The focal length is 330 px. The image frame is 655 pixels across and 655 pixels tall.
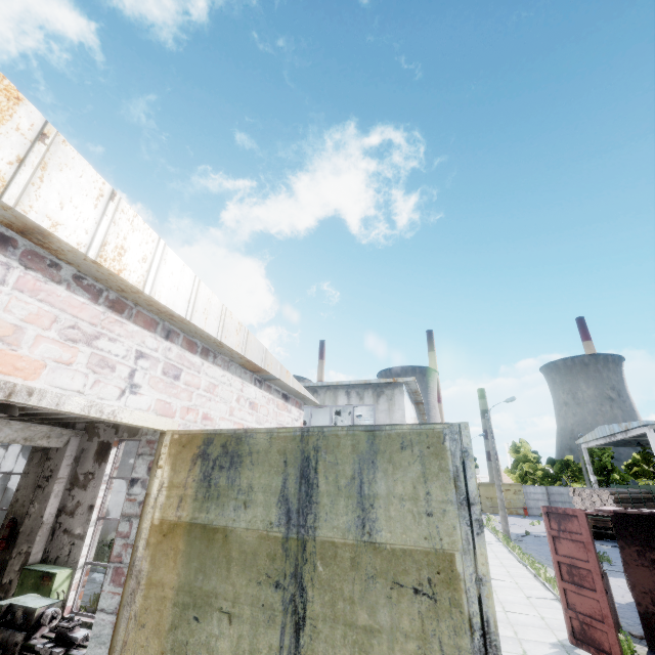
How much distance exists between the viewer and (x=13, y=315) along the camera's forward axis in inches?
83.5

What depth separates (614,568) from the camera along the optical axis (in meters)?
16.5

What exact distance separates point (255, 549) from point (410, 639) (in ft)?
3.77

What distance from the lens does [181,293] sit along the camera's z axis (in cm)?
326

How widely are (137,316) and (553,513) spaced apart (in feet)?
36.9

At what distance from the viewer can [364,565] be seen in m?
2.10

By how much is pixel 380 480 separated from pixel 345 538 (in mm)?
443

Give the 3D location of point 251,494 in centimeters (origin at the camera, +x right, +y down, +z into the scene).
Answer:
(-60, 132, 259)

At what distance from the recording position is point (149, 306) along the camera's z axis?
3.07 meters

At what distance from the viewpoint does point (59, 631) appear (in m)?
4.74

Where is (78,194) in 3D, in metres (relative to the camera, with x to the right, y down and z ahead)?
(-1.79, -0.95, 2.35)

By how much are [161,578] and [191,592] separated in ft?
1.08

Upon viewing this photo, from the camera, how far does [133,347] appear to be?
296 centimetres

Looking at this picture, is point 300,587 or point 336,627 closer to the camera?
point 336,627

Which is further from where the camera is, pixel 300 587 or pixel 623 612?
pixel 623 612

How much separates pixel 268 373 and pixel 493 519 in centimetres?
4232

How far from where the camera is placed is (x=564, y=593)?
842cm

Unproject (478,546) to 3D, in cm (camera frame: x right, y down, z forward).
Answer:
(89, 128, 192)

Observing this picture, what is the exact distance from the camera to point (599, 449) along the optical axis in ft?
158

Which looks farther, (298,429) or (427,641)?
(298,429)

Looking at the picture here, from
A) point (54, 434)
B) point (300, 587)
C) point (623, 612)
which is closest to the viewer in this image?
point (300, 587)

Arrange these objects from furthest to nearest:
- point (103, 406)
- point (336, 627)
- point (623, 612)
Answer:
point (623, 612) > point (103, 406) > point (336, 627)

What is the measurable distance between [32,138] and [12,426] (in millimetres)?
6953
